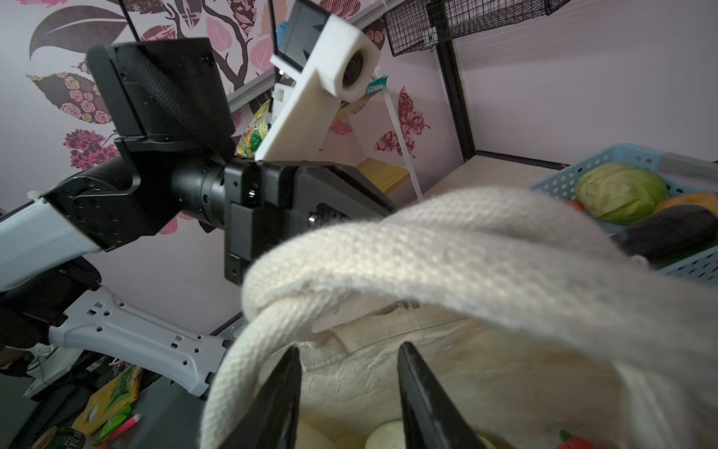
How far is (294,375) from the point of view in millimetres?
83

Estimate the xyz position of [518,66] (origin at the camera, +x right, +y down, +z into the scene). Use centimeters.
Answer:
(38.2, -30.8, 56.4)

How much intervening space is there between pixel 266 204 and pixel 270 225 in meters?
0.012

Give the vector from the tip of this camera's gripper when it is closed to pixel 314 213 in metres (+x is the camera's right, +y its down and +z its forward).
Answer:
(-0.018, -0.050, 0.043)

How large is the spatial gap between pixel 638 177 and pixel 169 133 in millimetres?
573

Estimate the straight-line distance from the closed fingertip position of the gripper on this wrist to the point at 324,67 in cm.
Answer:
12.6

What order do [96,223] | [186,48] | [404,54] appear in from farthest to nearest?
[404,54], [96,223], [186,48]

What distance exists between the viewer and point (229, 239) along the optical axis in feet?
0.440

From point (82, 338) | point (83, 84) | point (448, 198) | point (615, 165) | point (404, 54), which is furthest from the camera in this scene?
point (404, 54)

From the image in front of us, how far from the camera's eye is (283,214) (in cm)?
14.4

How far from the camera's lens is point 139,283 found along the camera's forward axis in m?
0.608

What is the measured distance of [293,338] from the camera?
7.6 centimetres

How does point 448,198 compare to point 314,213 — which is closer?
point 448,198

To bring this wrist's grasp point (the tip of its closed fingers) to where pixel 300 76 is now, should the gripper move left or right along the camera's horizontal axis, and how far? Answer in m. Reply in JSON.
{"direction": "left", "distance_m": 0.025}

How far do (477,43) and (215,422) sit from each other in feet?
2.592

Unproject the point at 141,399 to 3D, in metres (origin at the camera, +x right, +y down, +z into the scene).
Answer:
(-0.516, 0.436, 0.626)

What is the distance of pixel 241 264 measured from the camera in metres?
0.135

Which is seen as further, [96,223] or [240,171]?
[96,223]

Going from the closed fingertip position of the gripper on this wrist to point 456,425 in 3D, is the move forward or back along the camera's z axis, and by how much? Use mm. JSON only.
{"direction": "back", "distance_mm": 36}

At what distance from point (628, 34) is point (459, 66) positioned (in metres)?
0.346

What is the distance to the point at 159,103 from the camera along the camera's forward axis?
0.529ft

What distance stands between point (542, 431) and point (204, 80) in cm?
39.8

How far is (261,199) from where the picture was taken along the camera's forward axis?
0.133 metres

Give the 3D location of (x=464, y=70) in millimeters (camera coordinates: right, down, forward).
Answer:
(319, -366, 690)

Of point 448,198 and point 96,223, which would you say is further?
point 96,223

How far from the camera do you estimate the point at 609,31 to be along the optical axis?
414mm

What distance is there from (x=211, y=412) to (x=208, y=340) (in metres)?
0.380
